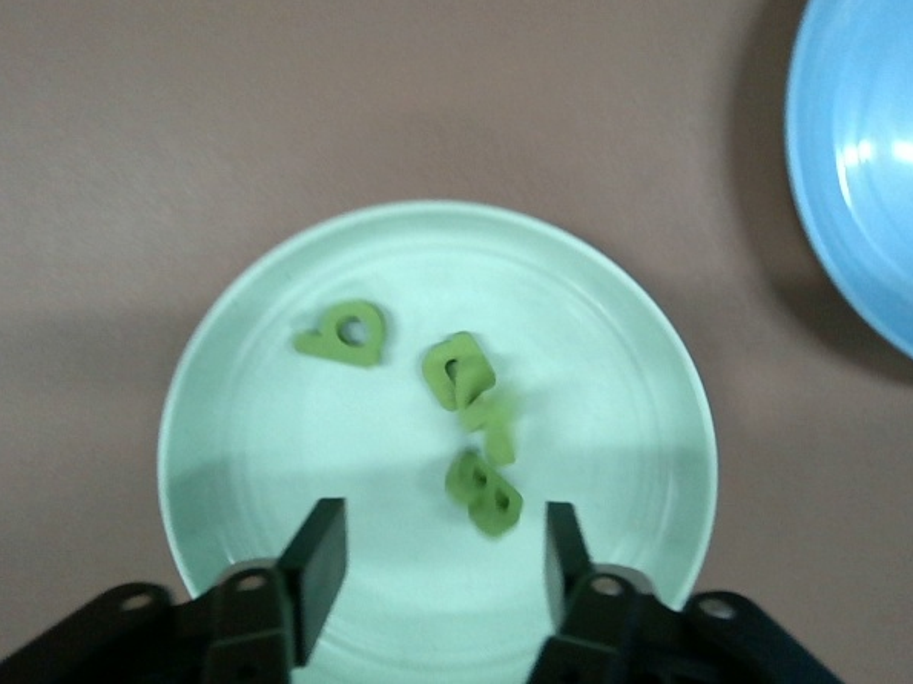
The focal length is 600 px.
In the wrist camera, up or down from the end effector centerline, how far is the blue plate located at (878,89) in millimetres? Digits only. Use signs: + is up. +141
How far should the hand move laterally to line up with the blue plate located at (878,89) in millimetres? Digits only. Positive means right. +151
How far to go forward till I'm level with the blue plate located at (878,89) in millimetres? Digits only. 58
